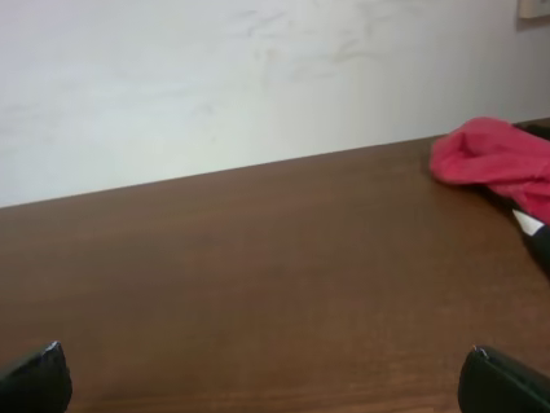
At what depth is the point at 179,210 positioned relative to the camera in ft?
1.800

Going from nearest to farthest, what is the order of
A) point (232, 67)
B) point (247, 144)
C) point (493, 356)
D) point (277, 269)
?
point (493, 356) → point (277, 269) → point (232, 67) → point (247, 144)

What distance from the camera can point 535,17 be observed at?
549 millimetres

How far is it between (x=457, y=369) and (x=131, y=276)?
1.035ft

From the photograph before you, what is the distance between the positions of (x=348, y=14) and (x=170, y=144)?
11.95 inches

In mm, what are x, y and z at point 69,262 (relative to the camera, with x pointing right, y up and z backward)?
(-239, -65, -479)

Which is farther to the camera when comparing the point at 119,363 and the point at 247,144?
the point at 247,144

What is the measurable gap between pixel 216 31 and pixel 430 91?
0.306 meters

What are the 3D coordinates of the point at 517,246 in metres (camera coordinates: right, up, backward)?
(0.217, -0.036, -0.380)

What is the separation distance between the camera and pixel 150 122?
60.1 centimetres

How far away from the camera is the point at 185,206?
557mm

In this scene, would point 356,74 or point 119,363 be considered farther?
point 356,74

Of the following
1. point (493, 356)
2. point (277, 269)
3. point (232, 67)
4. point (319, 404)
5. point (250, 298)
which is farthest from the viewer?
point (232, 67)

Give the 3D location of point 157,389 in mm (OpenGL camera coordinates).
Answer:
(-87, -134, -305)

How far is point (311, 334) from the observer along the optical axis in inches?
12.87

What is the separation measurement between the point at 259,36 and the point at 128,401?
456mm

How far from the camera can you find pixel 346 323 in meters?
0.332

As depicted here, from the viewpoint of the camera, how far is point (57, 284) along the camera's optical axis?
17.55 inches

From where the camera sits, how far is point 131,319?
0.376m

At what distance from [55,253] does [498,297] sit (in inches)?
18.73

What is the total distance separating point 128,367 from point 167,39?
0.415 meters

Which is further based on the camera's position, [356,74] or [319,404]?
[356,74]

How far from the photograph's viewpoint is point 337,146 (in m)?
0.633
